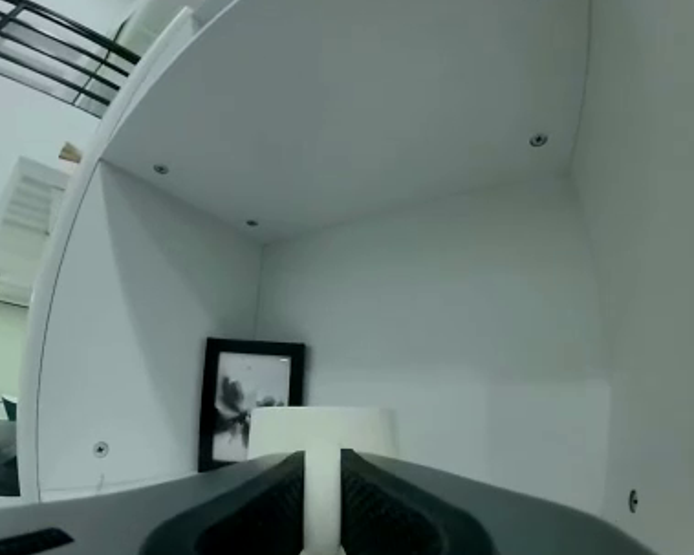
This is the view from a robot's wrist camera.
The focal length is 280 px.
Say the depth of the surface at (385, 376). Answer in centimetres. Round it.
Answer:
26 cm.
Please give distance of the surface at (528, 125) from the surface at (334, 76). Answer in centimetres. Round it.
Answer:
15 cm.
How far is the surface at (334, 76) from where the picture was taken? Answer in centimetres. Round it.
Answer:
17 cm.
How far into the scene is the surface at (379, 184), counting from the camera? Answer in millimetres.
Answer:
270 mm.
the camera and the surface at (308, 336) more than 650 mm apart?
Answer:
No.
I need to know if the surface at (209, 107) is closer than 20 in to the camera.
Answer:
Yes.
